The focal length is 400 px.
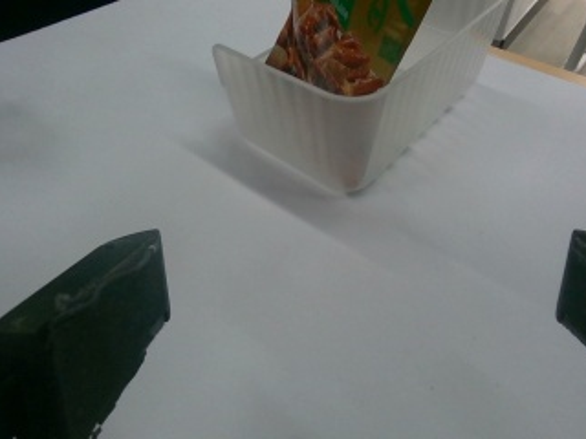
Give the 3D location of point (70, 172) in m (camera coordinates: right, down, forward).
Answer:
(-0.179, -0.038, 0.336)

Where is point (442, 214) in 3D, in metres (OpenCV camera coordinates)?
(0.109, -0.003, 0.282)

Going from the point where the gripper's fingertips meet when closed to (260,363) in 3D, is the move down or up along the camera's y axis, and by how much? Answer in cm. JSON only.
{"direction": "down", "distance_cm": 7.4}

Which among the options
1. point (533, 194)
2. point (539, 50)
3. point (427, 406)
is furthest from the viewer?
point (539, 50)

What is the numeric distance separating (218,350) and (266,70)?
16.9 centimetres

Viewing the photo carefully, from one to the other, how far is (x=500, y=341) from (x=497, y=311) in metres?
0.019

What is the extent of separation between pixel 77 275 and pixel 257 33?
1.539 ft

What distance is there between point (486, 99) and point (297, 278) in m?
0.265

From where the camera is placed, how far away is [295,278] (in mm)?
258

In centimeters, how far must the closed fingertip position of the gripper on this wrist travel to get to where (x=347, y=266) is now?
15.3

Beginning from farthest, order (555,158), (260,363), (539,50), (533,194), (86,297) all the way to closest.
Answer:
1. (539,50)
2. (555,158)
3. (533,194)
4. (260,363)
5. (86,297)

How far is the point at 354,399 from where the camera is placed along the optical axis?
8.19 inches

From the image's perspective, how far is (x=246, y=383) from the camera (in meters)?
0.218

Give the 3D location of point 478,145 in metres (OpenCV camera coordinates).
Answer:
(0.160, -0.064, 0.329)

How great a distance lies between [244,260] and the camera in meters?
0.270

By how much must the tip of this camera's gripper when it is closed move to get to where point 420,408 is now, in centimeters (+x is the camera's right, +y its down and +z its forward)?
(4.8, 9.2, 9.0)

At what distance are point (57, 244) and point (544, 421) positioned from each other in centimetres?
32.0

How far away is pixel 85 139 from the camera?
1.189ft

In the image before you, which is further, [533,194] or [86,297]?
[533,194]

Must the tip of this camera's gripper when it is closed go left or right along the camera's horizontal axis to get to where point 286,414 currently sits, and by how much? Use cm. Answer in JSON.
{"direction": "left", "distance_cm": 2.2}

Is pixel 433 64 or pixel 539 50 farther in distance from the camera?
pixel 539 50

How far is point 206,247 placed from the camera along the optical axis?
278 millimetres

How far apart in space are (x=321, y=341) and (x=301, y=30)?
9.07 inches

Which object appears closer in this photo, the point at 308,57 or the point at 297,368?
the point at 297,368

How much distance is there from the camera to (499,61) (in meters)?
0.412

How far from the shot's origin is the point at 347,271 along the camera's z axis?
25.9cm

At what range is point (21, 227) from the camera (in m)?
0.302
